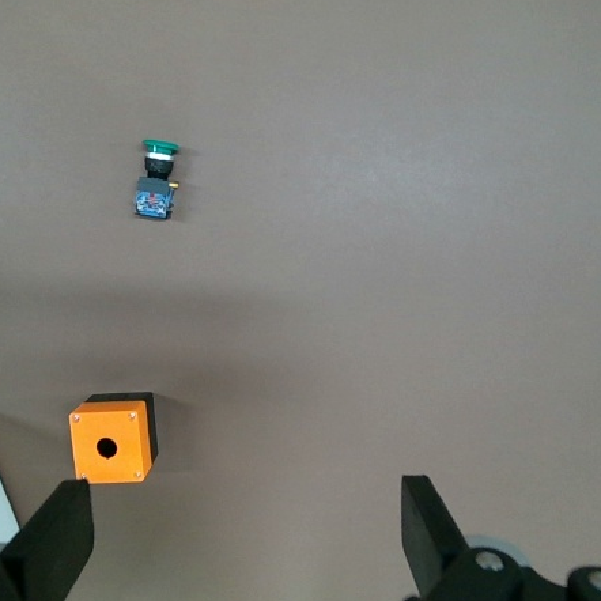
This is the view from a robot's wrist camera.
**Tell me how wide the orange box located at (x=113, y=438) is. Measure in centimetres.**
It measures about 8.6cm.

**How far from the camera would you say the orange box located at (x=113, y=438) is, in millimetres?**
The camera is 539mm from the orange box located at (x=113, y=438).

